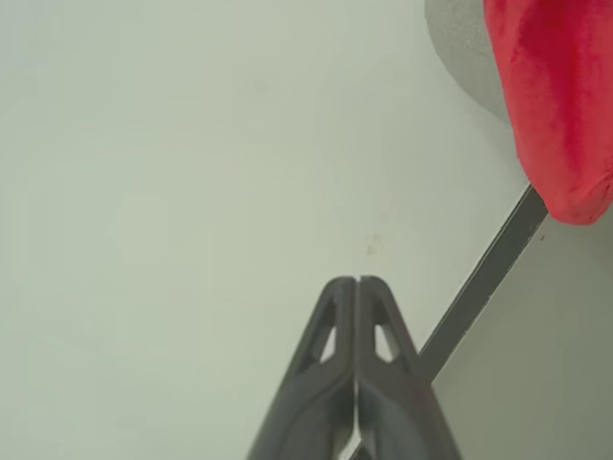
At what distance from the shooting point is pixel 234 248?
667 millimetres

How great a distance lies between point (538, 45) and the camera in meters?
0.24

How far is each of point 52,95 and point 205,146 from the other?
14.8cm

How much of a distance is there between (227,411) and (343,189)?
0.38 m

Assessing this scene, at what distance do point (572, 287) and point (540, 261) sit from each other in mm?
73

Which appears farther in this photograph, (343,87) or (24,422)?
(24,422)

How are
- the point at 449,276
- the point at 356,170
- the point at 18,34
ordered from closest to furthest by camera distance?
the point at 18,34, the point at 356,170, the point at 449,276

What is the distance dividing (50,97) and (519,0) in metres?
0.47

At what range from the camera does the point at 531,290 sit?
0.68 meters

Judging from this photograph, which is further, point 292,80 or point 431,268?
point 431,268

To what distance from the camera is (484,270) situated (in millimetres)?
729

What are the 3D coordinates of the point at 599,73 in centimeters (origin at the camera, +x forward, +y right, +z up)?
(22.6, 12.7, 6.9)

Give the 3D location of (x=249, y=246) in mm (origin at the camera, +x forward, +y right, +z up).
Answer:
(670, -67, -20)

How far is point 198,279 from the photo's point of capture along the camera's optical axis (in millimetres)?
684

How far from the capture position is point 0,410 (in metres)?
0.75

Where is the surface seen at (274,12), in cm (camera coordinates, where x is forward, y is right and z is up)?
(54.6, -2.8, 20.8)

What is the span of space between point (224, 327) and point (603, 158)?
57.1 centimetres

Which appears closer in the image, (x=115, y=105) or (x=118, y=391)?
(x=115, y=105)

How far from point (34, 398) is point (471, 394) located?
592 mm

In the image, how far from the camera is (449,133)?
0.63 metres

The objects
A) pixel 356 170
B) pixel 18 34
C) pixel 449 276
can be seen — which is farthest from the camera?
pixel 449 276

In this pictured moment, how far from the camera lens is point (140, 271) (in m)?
0.67

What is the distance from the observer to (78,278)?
663 millimetres
